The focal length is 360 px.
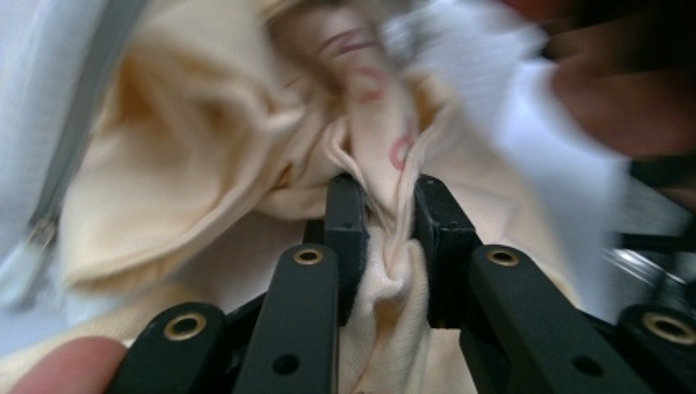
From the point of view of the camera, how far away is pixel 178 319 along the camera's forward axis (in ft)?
0.200

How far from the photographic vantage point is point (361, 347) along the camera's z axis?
0.078m

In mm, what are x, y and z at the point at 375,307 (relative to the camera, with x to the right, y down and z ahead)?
(6, 24, 78)

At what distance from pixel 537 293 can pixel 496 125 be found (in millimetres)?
209

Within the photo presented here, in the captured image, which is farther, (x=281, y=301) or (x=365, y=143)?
(x=365, y=143)

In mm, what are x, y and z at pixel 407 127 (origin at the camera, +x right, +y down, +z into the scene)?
(16, -19, 96)

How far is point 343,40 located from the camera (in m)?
0.095

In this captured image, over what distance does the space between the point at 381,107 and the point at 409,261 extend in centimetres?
4.1

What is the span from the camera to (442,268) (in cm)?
8.0

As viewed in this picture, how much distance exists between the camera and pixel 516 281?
0.223 ft

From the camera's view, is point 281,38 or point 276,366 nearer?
point 276,366

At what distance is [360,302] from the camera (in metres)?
0.078

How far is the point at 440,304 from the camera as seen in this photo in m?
0.082

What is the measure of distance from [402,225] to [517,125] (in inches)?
8.18

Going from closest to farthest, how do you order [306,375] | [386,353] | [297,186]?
[306,375] → [386,353] → [297,186]

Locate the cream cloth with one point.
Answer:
(386, 271)

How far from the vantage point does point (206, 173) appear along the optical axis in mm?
106

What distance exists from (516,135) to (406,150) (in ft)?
0.613
